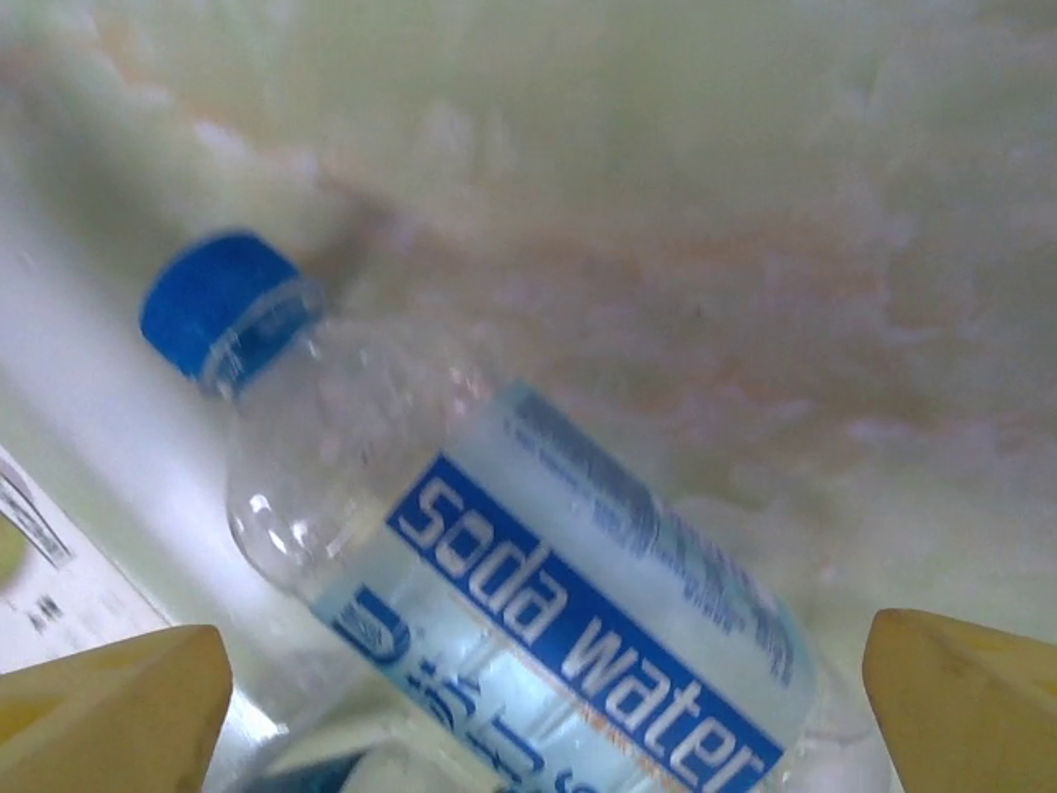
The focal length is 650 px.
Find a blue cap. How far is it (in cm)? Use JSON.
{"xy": [210, 284], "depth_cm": 12.3}
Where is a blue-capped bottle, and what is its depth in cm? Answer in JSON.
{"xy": [573, 631], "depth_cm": 10.8}
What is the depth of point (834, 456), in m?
0.153
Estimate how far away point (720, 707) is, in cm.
10.7
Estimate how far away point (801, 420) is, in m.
0.153
